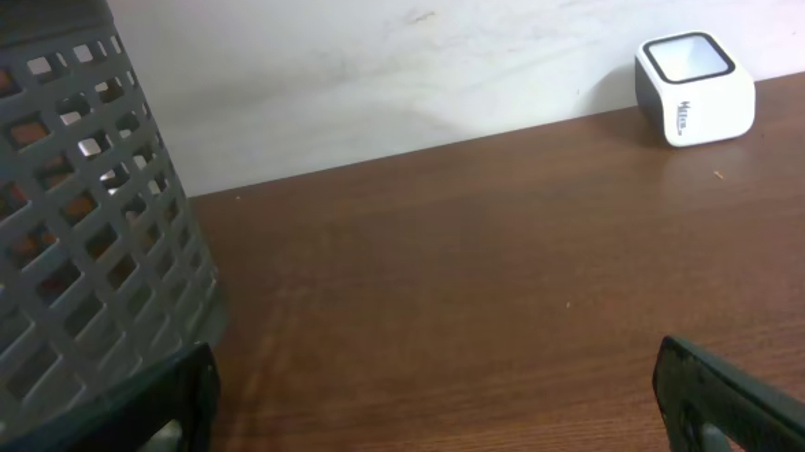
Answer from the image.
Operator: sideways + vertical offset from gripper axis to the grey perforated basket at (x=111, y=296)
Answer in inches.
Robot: left: 7.7 in, down: 3.6 in
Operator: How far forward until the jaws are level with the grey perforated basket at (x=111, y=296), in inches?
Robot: 5.5 in
